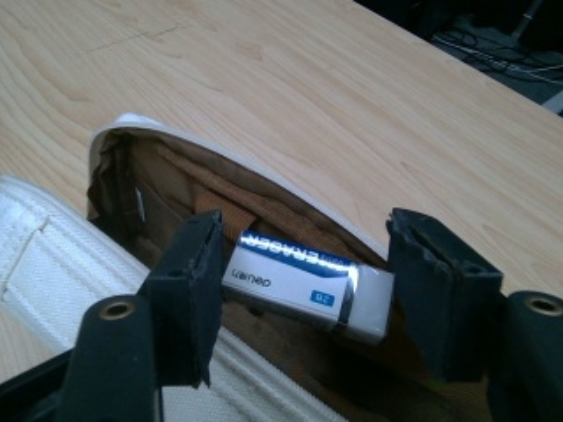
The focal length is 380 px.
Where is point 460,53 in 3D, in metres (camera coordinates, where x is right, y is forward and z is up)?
(0.785, 1.686, 0.694)

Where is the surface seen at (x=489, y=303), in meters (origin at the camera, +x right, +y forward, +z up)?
(0.036, 0.067, -0.016)

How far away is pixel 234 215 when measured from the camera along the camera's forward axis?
0.480ft

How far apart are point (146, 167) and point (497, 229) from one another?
240mm

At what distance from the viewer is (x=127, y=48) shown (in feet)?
1.19

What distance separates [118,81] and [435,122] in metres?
0.28

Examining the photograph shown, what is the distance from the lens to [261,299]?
0.09m

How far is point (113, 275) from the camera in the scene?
4.20 inches

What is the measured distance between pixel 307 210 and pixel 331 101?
23.8 cm

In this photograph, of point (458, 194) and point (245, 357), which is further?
point (458, 194)

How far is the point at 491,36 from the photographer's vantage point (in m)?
1.82

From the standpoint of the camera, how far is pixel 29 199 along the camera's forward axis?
0.12 m

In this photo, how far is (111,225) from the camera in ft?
0.64

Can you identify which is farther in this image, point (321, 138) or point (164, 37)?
point (164, 37)

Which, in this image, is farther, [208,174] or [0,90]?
[0,90]

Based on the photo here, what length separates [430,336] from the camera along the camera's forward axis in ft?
0.25

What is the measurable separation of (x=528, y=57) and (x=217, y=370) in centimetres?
212.1

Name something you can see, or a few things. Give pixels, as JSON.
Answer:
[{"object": "white eraser", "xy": [299, 280]}]
